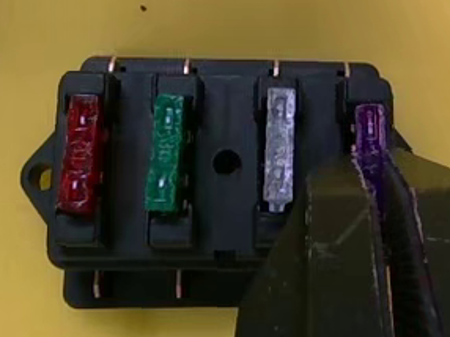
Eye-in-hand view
If you stood opposite the camera facing the lens, which side is the purple fuse @ 372,117 on, right or left?
Left
Suppose two grippers wait at opposite side edges of the image. Which one, right or left, has the shorter reach to the purple fuse @ 372,117?
Right
Suppose a hand passes sideways just in front of the lens, blocking the red fuse @ 85,136 earlier than the green fuse @ 165,175. From which side, right or left, did it enter?
Left
Measuring each object's horizontal distance from the right edge of the image, which is closer, the red fuse @ 85,136 or the green fuse @ 165,175?
The green fuse
